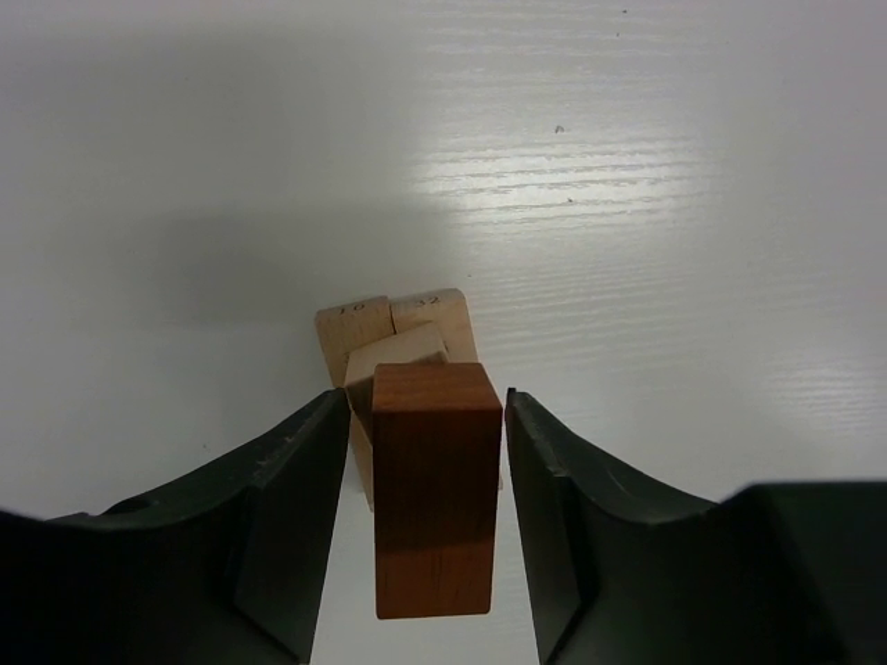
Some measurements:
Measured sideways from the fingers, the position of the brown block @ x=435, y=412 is 0.4 centimetres right.
